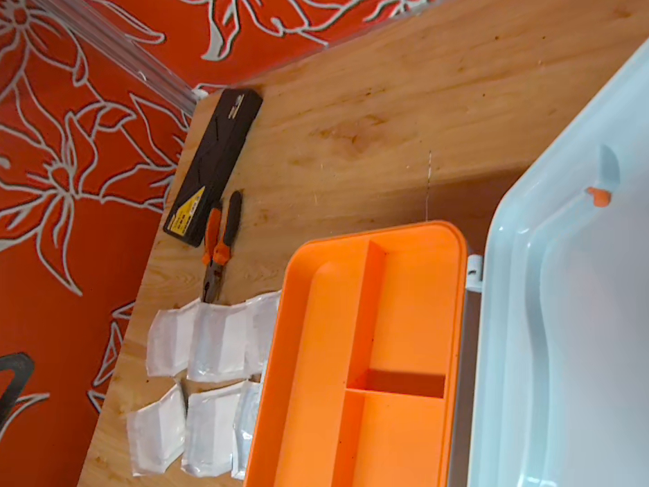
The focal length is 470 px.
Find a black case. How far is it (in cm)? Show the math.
Position in the image: (217, 152)
Edge pixels: (181, 241), (242, 89)
Size in pixels = √((242 − 181)² + (241 − 89)²) = 164 px
True size ≈ 25.2 cm
Distance from the camera = focal length × true size / size in pixels = 470 × 25.2 / 164 = 72.2 cm
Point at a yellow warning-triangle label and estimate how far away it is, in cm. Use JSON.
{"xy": [190, 214], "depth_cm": 74.1}
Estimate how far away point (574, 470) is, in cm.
20.3
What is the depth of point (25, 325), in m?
0.73
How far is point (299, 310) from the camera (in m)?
0.40
